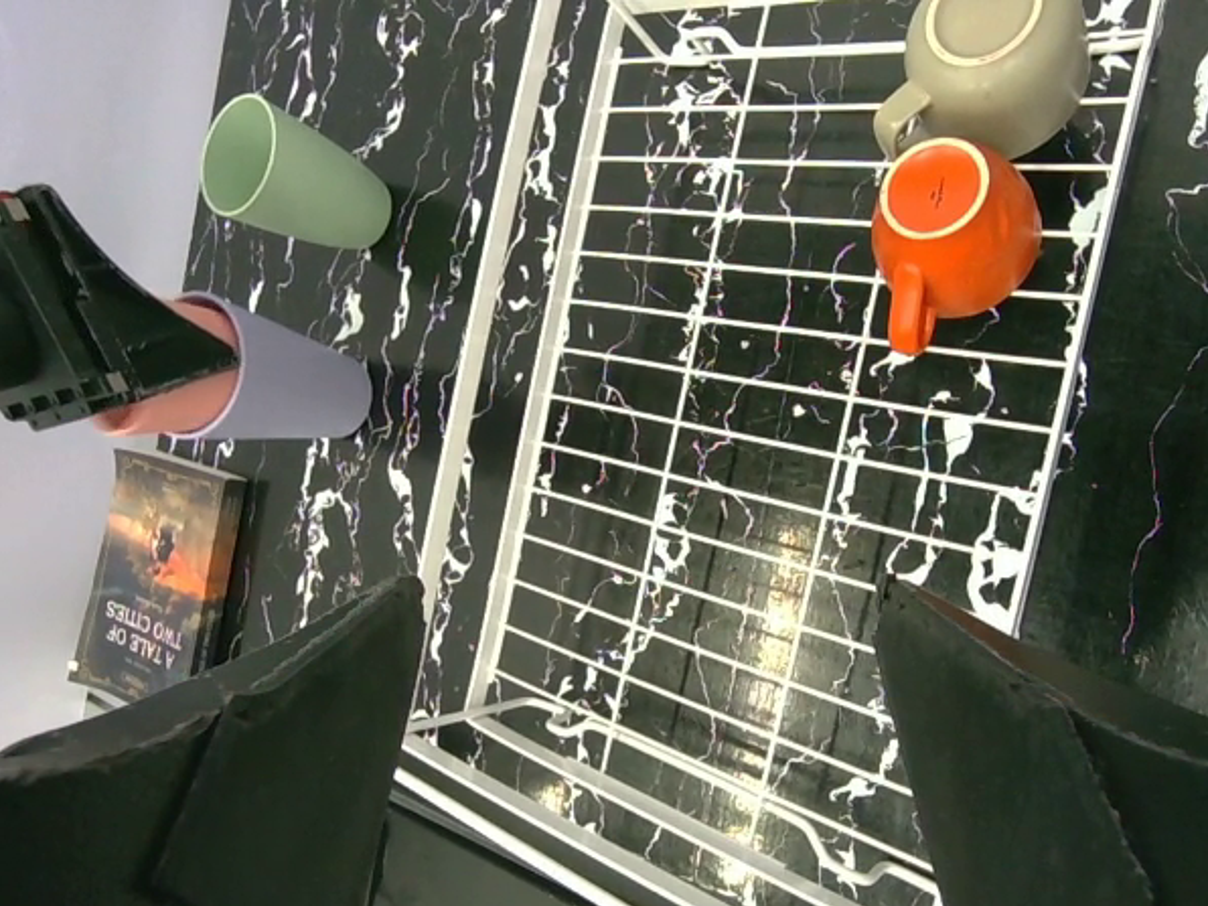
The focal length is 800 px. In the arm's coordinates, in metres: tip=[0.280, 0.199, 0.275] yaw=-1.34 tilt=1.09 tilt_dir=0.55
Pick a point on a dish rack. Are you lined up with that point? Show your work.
Dish rack: at (732, 461)
Where the gripper would land if lowered straight down: (935, 599)
Gap right in the picture ~ -0.101 m
Gap up in the picture ~ 0.074 m
Picture right, in the arm's axes = (cos(yaw), sin(yaw)) = (cos(-1.34), sin(-1.34)) = (0.229, -0.973)
Picture up, in the arm's axes = (-sin(yaw), cos(yaw)) = (0.973, 0.229)
Move = gap right * picture right + gap up * picture up = -0.101 * (0.229, -0.973) + 0.074 * (0.973, 0.229) = (0.049, 0.115) m
Target = tip + move = (0.280, 0.199) + (0.049, 0.115) = (0.329, 0.314) m
Distance to move = sqrt(0.049**2 + 0.115**2) = 0.125 m
Lined up (within 0.02 m)? 0.125 >= 0.02, so no
